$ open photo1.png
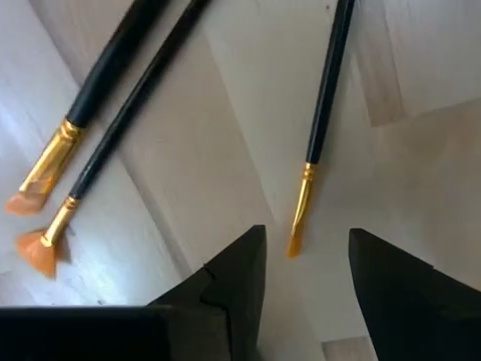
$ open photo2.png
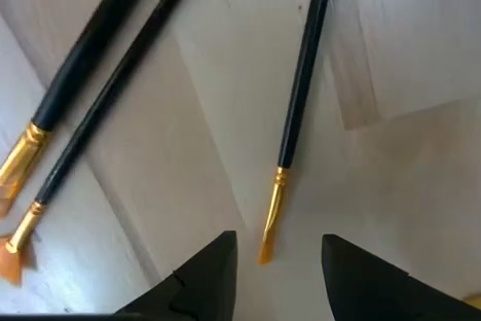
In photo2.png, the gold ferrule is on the left.
